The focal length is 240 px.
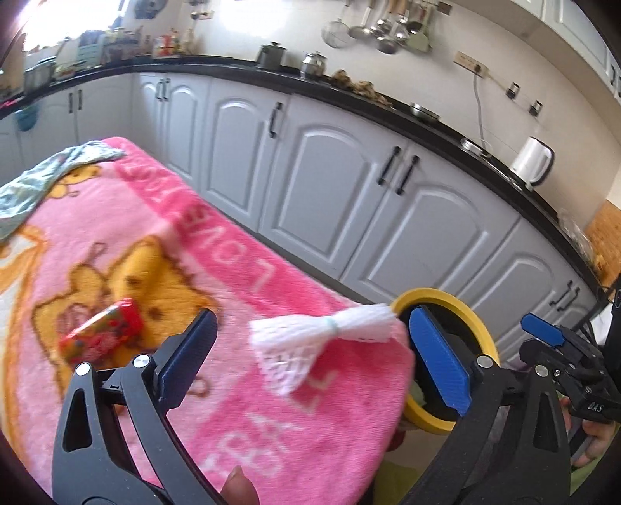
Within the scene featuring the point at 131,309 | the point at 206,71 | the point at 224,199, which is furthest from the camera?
the point at 224,199

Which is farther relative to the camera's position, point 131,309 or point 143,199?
point 143,199

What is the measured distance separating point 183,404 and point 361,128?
70.5cm

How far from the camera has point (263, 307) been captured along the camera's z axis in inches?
9.40

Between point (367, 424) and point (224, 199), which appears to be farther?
point (224, 199)

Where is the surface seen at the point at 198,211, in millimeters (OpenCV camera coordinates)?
(-157, -50, 307)

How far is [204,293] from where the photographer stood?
227mm

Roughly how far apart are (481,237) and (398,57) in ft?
3.019

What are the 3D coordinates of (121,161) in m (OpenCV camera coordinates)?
(-0.383, -0.174, 0.349)

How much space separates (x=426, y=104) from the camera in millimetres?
891

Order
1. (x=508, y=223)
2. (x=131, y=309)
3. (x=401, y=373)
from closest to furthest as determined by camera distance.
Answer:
(x=131, y=309)
(x=401, y=373)
(x=508, y=223)

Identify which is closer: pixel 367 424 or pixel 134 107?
pixel 367 424

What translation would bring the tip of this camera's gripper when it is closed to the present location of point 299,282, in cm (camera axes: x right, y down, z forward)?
(-1.3, 0.6, 14.0)

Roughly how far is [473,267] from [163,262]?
80.0 centimetres

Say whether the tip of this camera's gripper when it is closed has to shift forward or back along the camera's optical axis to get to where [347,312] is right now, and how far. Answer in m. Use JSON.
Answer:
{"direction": "forward", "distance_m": 0.084}

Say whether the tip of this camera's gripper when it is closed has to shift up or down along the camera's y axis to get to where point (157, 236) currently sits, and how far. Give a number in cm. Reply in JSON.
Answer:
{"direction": "up", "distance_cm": 4.7}

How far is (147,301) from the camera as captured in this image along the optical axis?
0.193 metres

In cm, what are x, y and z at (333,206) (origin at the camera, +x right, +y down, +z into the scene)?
(7.6, -13.4, 78.8)

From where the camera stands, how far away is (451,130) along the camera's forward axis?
2.875ft

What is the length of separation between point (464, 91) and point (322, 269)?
1067 mm

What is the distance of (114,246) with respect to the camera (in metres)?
0.221

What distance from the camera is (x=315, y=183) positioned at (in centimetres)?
77.5

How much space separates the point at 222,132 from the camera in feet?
2.768

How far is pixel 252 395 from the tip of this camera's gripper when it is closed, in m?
0.108

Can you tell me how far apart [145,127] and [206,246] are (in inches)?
54.98

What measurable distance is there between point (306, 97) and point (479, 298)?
2.868ft

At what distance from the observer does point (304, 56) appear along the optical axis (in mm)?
1011
